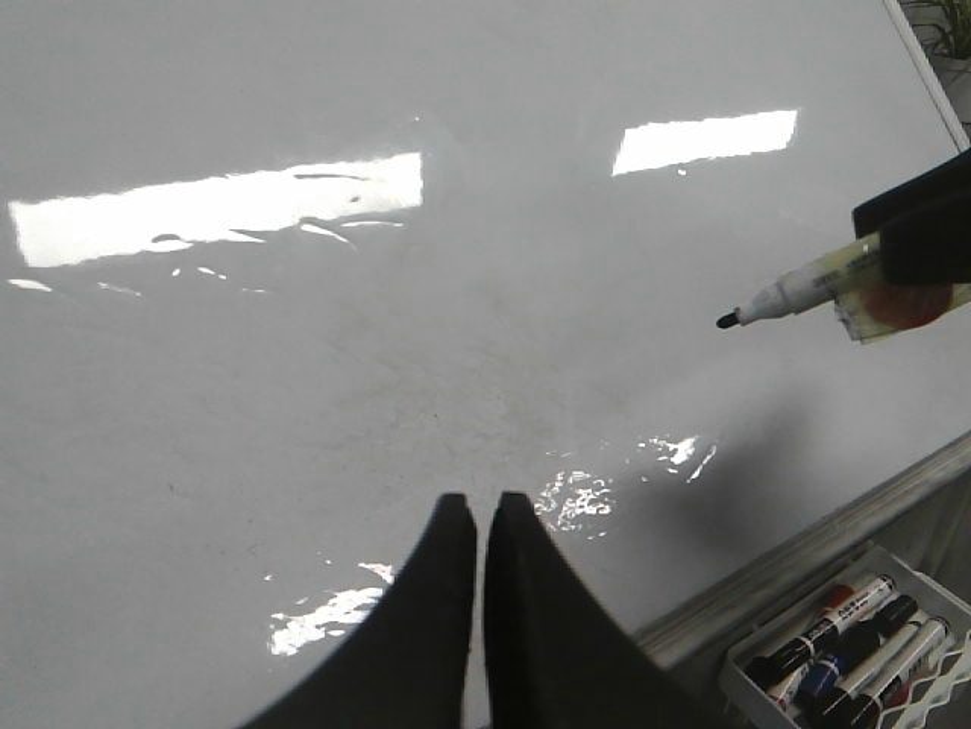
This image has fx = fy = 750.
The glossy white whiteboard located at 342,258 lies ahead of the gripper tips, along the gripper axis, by 19.1 cm.
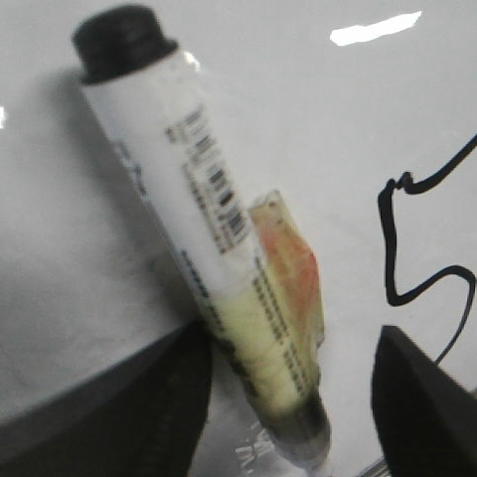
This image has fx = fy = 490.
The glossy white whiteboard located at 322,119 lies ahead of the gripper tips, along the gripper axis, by 1.7 cm.
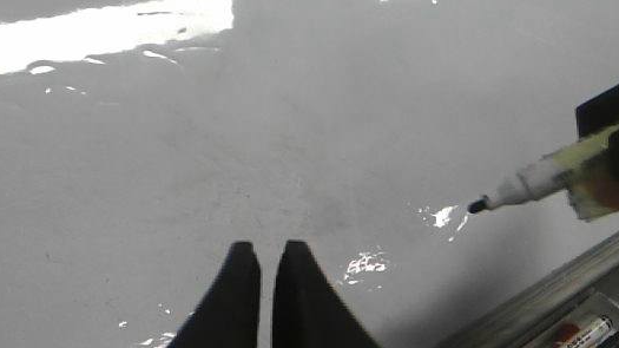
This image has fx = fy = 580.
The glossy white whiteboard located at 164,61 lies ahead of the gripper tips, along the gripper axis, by 19.3 cm.
